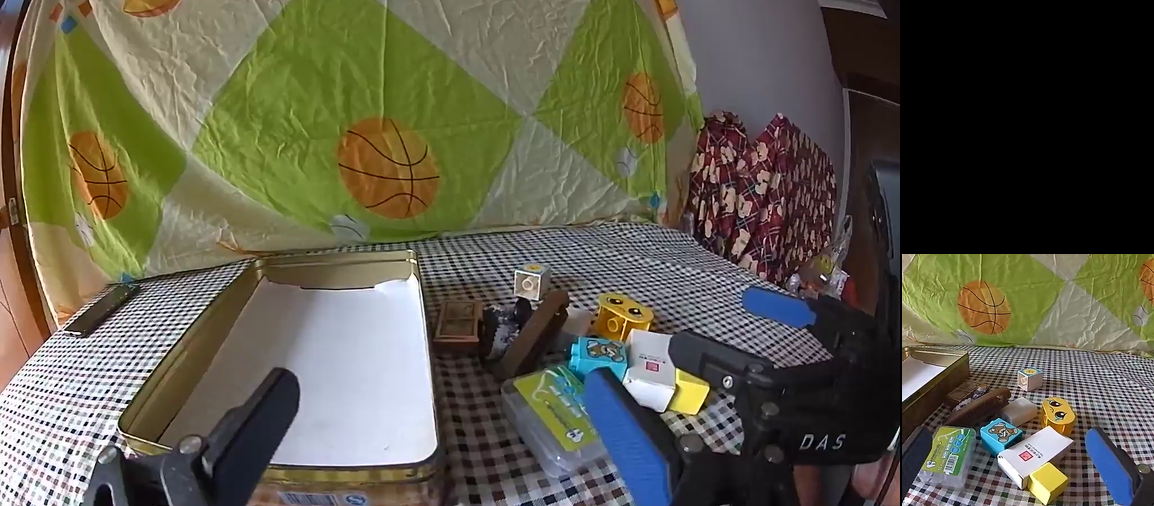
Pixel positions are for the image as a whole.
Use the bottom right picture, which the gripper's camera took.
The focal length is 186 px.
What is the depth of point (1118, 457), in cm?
7.1
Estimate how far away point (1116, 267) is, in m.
0.408
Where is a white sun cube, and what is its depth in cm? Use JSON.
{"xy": [1030, 378], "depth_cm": 33.6}
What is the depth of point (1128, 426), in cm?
23.9
